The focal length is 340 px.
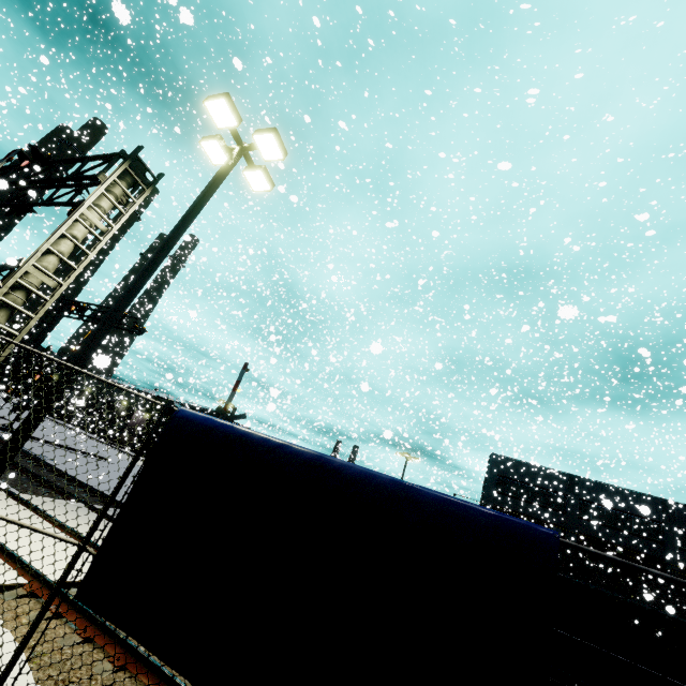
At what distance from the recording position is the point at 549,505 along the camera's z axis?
37125mm

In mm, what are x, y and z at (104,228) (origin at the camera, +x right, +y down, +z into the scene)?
(-6106, -2923, 8781)

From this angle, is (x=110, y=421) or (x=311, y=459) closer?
(x=311, y=459)

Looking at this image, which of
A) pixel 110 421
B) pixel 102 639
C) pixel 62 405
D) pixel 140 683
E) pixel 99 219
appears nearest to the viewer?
pixel 140 683

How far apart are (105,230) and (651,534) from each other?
49.0 meters

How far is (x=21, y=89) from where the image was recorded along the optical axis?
834cm

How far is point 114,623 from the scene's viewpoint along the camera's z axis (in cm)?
299

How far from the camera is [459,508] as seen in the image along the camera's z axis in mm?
2756

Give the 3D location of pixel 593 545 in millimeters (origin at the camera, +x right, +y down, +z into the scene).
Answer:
(23190, 18721, 31781)

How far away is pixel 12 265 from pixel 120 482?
606 cm

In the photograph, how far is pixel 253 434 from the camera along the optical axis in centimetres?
365

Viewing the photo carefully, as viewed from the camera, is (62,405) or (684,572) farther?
(62,405)

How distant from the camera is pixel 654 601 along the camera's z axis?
31.1 meters

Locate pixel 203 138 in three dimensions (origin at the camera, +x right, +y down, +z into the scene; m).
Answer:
(-3.72, -5.43, 9.12)

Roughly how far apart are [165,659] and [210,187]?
842 centimetres

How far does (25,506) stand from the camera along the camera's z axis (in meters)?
8.77

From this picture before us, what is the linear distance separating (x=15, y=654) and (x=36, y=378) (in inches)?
1052

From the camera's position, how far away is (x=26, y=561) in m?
5.74

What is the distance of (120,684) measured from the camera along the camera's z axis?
4.14 meters

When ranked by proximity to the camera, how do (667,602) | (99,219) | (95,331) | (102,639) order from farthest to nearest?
(667,602)
(99,219)
(95,331)
(102,639)

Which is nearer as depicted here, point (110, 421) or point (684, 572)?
point (684, 572)

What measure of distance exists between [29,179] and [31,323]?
567 centimetres

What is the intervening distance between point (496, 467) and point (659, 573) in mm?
43061
